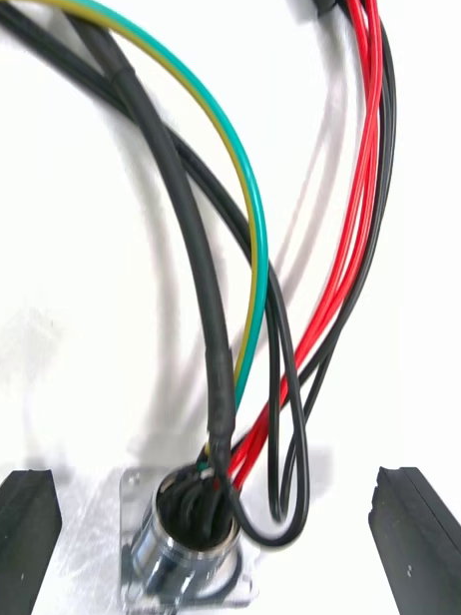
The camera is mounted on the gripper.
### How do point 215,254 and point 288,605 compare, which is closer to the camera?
It's point 215,254.

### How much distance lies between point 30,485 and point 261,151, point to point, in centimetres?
My estimate is 9.3 centimetres.

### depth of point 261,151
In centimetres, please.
It's roughly 9.6 centimetres from the lens.

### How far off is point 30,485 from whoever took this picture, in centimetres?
Maybe 8.3 centimetres.

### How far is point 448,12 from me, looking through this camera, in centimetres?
Approximately 9.5 centimetres.

